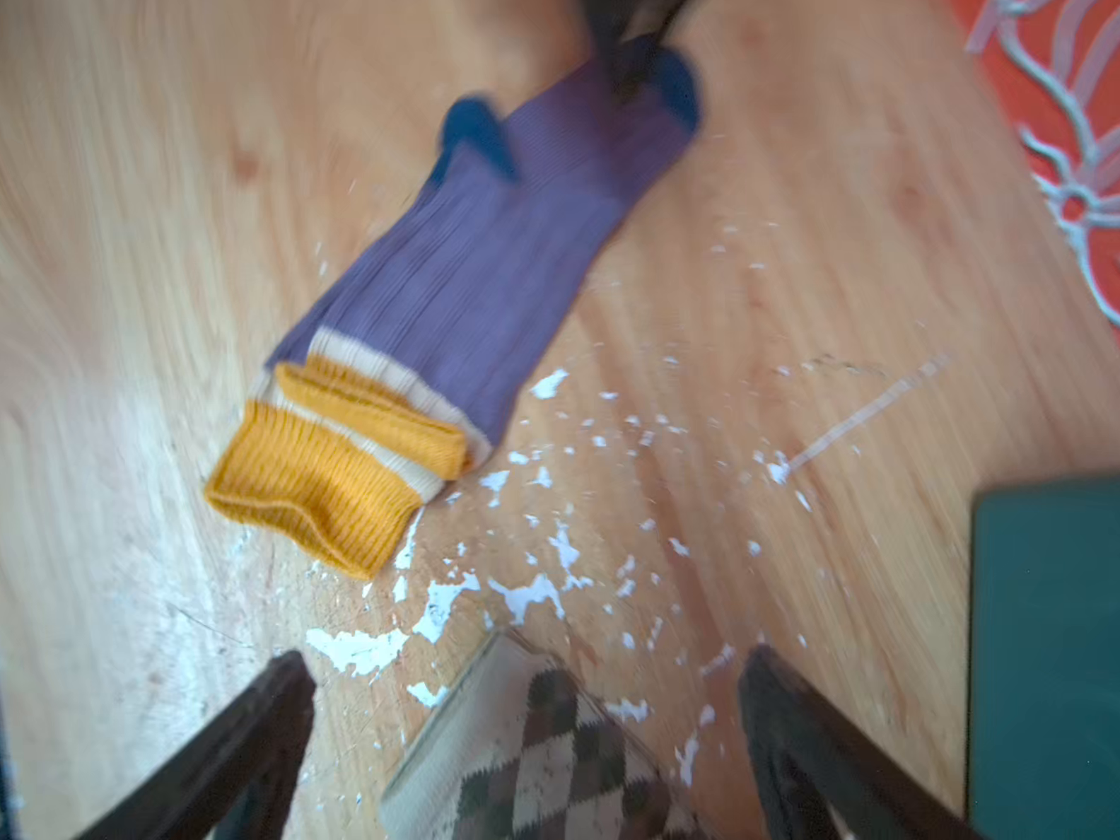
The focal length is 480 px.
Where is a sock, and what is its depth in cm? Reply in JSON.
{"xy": [380, 405], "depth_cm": 20.2}
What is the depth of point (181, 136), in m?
0.22
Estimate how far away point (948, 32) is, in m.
0.42
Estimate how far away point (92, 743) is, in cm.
16.7
